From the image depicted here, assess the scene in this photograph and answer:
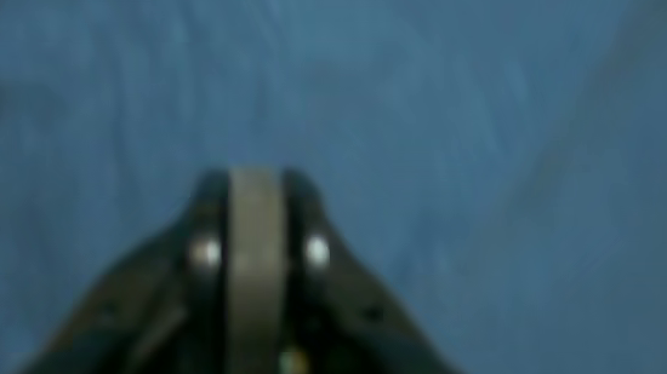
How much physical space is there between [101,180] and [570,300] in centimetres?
14.6

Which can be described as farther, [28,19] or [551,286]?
[551,286]

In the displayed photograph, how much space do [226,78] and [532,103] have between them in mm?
98

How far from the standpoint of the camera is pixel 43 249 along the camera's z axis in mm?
145

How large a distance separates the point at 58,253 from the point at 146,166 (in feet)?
0.098

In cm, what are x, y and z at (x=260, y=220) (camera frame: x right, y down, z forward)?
(-1.1, 0.5, 9.9)

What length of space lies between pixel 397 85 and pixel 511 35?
0.044 meters

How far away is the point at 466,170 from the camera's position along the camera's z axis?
201 millimetres

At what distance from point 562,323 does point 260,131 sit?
112 millimetres

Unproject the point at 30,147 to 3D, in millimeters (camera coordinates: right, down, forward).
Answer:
(-70, -9, 146)

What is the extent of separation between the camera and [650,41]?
0.239 metres

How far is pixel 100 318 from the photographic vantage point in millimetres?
81

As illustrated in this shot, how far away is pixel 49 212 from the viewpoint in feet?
0.480

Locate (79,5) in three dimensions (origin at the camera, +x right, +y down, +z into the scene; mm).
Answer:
(-61, -43, 155)

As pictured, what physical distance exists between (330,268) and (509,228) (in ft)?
0.402

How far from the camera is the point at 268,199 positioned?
103mm

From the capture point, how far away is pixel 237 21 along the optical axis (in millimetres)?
173

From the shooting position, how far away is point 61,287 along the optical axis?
14.5cm

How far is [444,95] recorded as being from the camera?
0.200 metres
